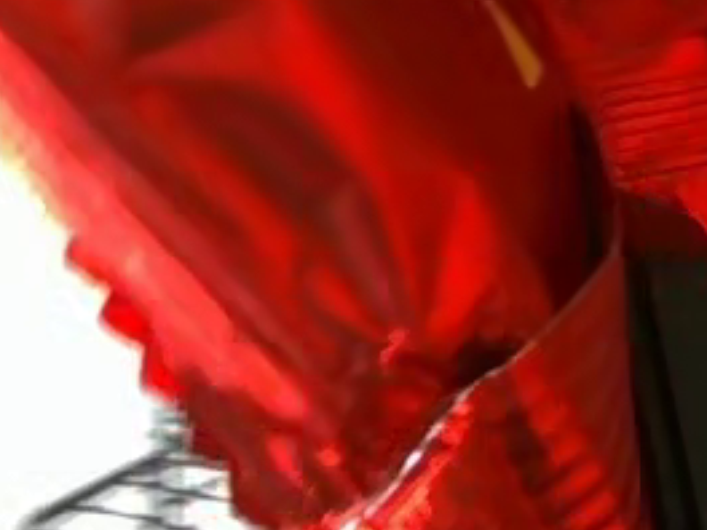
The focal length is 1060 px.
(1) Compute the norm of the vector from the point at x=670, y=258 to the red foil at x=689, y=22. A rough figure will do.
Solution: Around 3 centimeters, point to point.
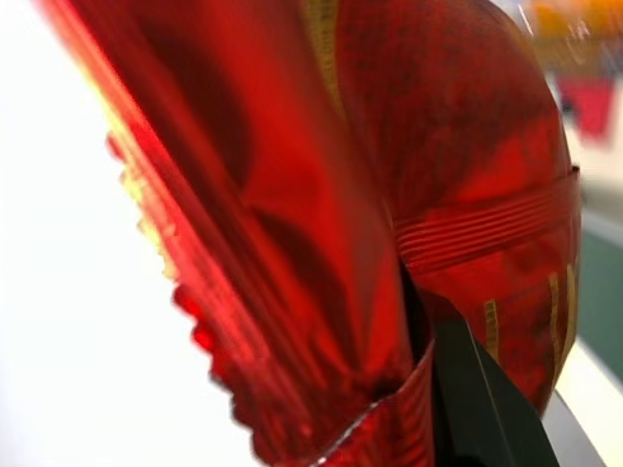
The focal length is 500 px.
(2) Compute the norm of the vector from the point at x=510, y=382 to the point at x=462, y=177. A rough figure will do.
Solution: Around 5 centimeters, point to point.
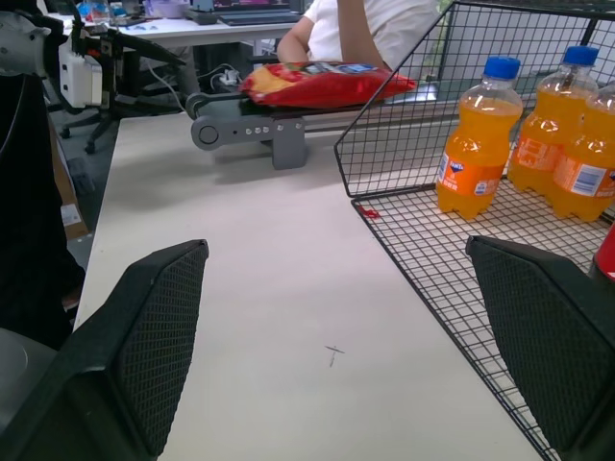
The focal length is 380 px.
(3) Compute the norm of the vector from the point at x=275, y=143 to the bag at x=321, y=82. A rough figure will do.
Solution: Around 9 centimeters, point to point.
